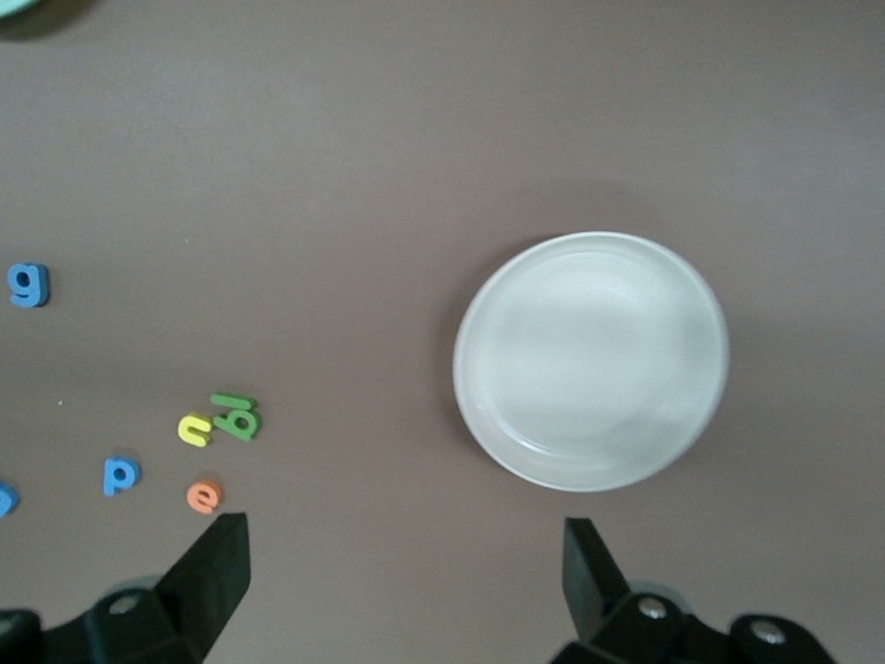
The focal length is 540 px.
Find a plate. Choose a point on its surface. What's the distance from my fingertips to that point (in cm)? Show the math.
Where the fingertips would meet: at (410, 529), depth ≈ 16.4 cm
Plate: at (591, 370), depth ≈ 41.3 cm
Forward = object depth − fingertip depth = 41.3 − 16.4 = 24.9 cm
Right of the fingertips ≈ 12.3 cm
Down from the fingertips ≈ -3.2 cm
Straight-line distance = √(forward² + right² + down²) = √(24.9² + 12.3² + (-3.2)²) = 28.0 cm
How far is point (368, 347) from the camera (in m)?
0.417
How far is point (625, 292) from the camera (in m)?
0.399
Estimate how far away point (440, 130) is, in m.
0.380
